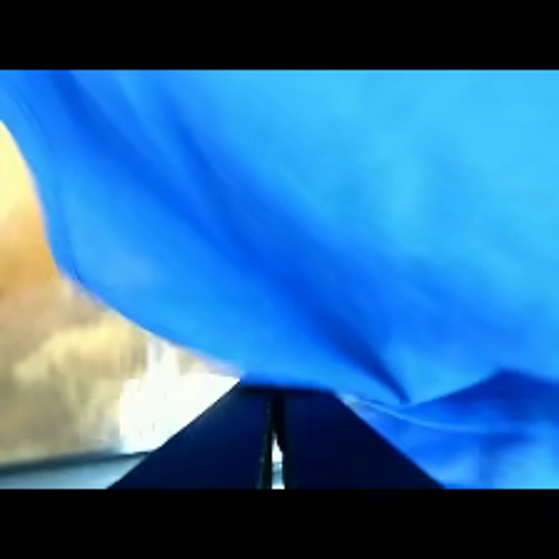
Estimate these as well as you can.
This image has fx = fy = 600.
Where along the depth axis is pixel <38, 442>, counting from the camera?
(A) 26.3 in (B) 5.6 in (C) 9.3 in (D) 15.7 in
Answer: C
Where along the depth axis is pixel <81, 442>, counting from the camera?
(A) 4.6 in (B) 9.4 in (C) 2.3 in (D) 19.3 in
Answer: B
Where along the depth axis is pixel <48, 425>, counting from the camera?
(A) 9.3 in (B) 6.5 in (C) 4.5 in (D) 3.2 in
Answer: A
Where along the depth axis is pixel <33, 405>, counting from the camera?
(A) 39.3 in (B) 9.1 in (C) 18.9 in
Answer: B
